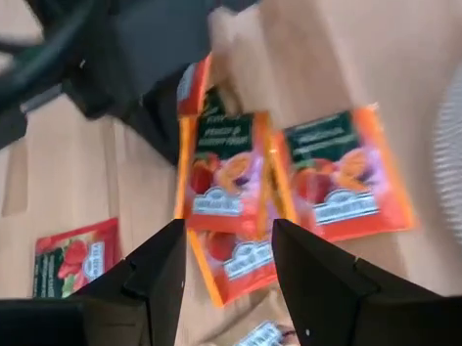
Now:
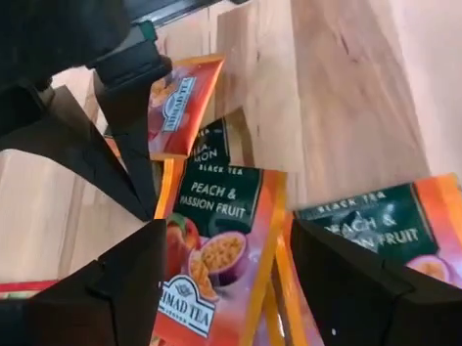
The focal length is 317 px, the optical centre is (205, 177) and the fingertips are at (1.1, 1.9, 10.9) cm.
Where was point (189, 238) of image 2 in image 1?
[212, 165]
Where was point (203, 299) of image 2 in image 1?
[230, 196]
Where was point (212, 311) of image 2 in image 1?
[238, 200]
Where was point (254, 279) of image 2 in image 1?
[260, 175]
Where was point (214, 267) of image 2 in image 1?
[234, 175]
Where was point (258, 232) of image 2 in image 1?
[258, 149]
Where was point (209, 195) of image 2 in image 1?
[220, 135]
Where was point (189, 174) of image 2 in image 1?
[201, 126]
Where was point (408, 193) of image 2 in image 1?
[345, 117]
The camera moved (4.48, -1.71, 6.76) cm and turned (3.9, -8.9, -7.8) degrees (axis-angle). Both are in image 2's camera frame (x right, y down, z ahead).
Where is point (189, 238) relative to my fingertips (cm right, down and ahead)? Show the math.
Same point in image 1: (212, 165)
Lens distortion: small
Without the rotation = (212, 165) rotated by (-3.9, 8.9, 7.8) degrees = (262, 191)
Disparity in x = 262 - 189 = 73 px
Pixels from centre = 262 - 205 = 57 px
Depth = (focal length * move right - pixels from centre * move ahead) / disparity = (317 * 4.48 - 57 * 6.76) / 73 = (1420.16 - 385.32) / 73 = 1034.84 / 73 = 14.2 cm
Right of the camera = (x - centre x) * depth / focal length = (189 - 205) * 14.2 / 317 = -0.7 cm
Down from the camera = (y - centre y) * depth / focal length = (238 - 177) * 14.2 / 317 = 2.7 cm
From the fingertips = (right, down, depth) - fingertips = (-0.7, 2.7, 14.2) - (1.1, 1.9, 10.9) = (-1.8, 0.8, 3.3) cm
Would the fingertips close on that exact spot? no
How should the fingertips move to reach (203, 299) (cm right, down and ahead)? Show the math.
Same point in image 1: (230, 196)
Lens distortion: small
Without the rotation = (230, 196) rotated by (-3.9, 8.9, 7.8) degrees = (276, 225)
Disparity in y = 225 - 299 = -74 px
Pixels from centre = 225 - 177 = 48 px
Depth = (focal length * move down - pixels from centre * move ahead) / disparity = (317 * (-1.71) - 48 * 6.76) / (-74) = (-542.07 - 324.48) / (-74) = -866.55 / (-74) = 11.7 cm
Right of the camera = (x - centre x) * depth / focal length = (203 - 205) * 11.7 / 317 = -0.1 cm
Down from the camera = (y - centre y) * depth / focal length = (299 - 177) * 11.7 / 317 = 4.5 cm
From the fingertips = (right, down, depth) - fingertips = (-0.1, 4.5, 11.7) - (1.1, 1.9, 10.9) = (-1.2, 2.6, 0.8) cm
Would the fingertips close on that exact spot? no
